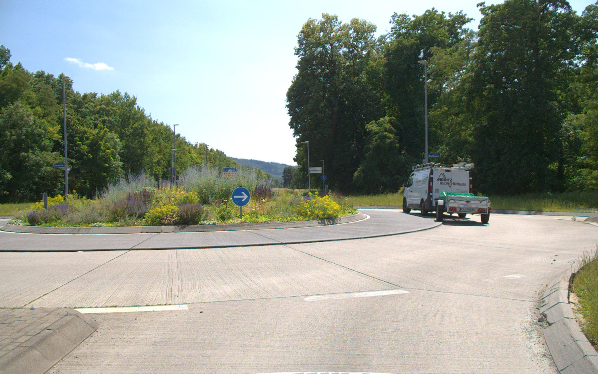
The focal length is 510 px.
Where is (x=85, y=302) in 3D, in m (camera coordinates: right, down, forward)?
(-2.81, 1.45, 6.72)

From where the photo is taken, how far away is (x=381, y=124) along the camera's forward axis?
5599 cm

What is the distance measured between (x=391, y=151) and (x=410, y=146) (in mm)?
7737

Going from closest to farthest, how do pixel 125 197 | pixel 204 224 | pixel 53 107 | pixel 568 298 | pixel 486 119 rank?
pixel 568 298
pixel 204 224
pixel 125 197
pixel 486 119
pixel 53 107

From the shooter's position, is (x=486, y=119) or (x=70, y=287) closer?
(x=70, y=287)

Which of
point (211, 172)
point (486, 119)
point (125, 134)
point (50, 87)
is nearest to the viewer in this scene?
point (211, 172)

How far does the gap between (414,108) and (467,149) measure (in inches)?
766

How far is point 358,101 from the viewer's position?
61.1 m

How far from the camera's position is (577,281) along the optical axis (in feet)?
20.3

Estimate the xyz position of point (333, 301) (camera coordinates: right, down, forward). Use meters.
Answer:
(0.45, 1.42, 6.56)

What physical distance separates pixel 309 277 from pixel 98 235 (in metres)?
8.33

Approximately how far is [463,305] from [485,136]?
124 feet

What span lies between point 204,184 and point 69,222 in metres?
5.14

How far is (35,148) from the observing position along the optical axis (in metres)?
50.6

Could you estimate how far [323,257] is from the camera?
10.1 m

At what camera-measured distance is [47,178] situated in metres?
54.7

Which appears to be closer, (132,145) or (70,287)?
(70,287)

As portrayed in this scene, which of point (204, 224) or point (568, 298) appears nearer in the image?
point (568, 298)

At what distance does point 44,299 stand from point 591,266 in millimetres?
7333

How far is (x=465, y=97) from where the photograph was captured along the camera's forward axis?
40.4m

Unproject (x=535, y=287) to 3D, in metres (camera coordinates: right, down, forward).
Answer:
(3.45, 1.40, 7.37)

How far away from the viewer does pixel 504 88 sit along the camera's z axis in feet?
125

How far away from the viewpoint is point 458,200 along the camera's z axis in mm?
17182
